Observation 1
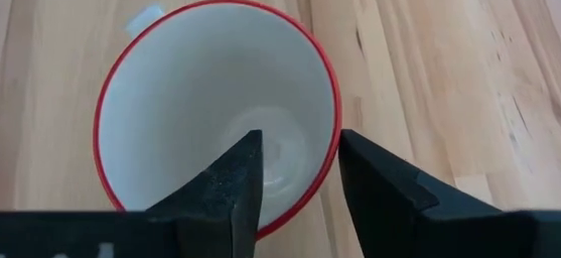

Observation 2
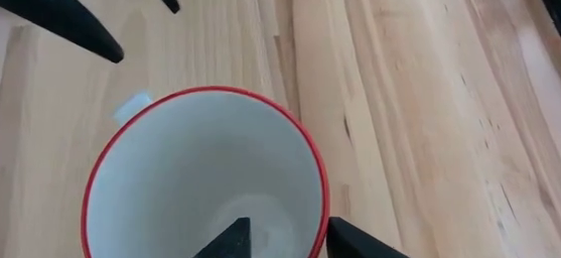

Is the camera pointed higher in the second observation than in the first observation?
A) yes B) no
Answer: A
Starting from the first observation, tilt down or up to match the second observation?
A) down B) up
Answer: B
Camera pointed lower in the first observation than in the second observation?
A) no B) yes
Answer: B
